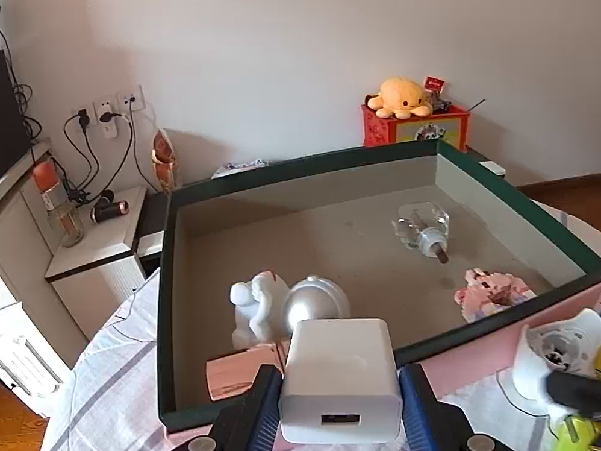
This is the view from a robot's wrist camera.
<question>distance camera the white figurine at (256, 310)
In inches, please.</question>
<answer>8.5 inches.</answer>
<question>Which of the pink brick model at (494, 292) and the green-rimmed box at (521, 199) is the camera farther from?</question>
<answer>The green-rimmed box.</answer>
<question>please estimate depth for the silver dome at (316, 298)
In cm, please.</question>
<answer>21.5 centimeters.</answer>
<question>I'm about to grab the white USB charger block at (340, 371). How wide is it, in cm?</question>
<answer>3.4 centimeters.</answer>
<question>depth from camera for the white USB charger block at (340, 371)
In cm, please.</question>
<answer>11.0 centimeters.</answer>
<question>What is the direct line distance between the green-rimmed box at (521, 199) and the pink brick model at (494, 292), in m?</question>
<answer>0.097 meters.</answer>
